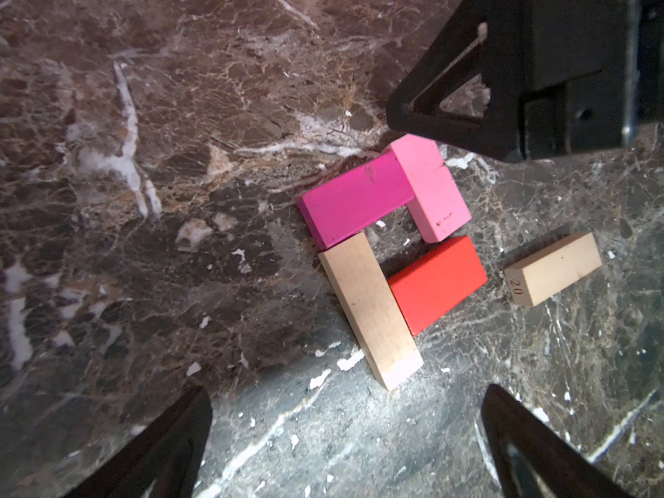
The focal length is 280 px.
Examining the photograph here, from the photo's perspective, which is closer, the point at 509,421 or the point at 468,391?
the point at 509,421

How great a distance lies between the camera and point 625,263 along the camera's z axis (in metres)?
0.23

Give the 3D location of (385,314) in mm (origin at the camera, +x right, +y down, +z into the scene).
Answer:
(28, 32, 147)

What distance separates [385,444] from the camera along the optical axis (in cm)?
15.6

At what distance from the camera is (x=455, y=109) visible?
0.19 metres

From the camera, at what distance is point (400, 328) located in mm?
149

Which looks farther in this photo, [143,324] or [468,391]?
[468,391]

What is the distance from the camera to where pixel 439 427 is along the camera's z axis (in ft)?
0.55

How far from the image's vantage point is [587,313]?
0.21 m

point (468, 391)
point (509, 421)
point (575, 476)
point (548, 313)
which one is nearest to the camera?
point (575, 476)

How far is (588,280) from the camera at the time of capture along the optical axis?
211 millimetres

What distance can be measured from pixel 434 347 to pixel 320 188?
0.11 meters

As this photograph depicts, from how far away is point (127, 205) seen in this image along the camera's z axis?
132mm

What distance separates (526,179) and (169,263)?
239 mm

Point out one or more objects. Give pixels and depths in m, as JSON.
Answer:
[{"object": "red brick", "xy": [437, 284], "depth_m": 0.157}, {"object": "tan block", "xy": [369, 310], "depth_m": 0.145}, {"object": "loose tan brick", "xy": [553, 270], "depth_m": 0.182}, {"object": "magenta brick", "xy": [357, 199], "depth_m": 0.148}, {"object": "pink brick", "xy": [429, 186], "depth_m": 0.161}]

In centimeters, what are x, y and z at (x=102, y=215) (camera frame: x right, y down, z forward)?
(-10.2, -1.4, 12.9)

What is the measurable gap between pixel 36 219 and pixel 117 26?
0.09 meters

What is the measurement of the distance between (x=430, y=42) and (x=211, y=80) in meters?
0.15
